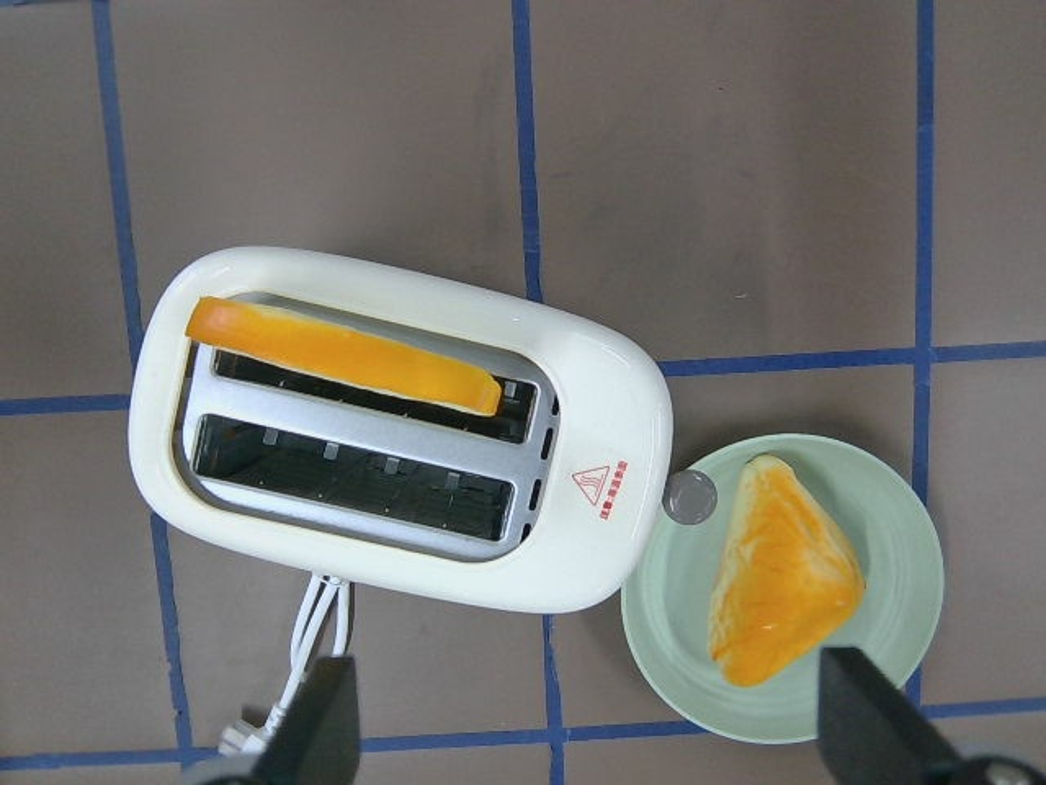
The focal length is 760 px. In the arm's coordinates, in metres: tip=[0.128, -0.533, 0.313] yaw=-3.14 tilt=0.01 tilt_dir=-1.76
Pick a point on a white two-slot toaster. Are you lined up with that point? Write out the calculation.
White two-slot toaster: at (520, 507)
Where the gripper would land: (556, 506)
Offset right in the image ≈ -0.015 m
Offset up in the image ≈ -0.001 m
Image right, in the arm's axes = (cos(yaw), sin(yaw)) = (cos(-3.14), sin(-3.14)) = (-1.000, -0.002)
Image up, in the arm's axes = (-sin(yaw), cos(yaw)) = (0.002, -1.000)
Move = offset right * image right + offset up * image up = -0.015 * (-1.000, -0.002) + (-0.001) * (0.002, -1.000) = (0.015, 0.001) m
New position = tip + move = (0.128, -0.533) + (0.015, 0.001) = (0.143, -0.532) m
Distance to move = sqrt(0.015^2 + 0.001^2) = 0.015 m
Lined up (within 0.02 m)? 0.015 < 0.02, so yes
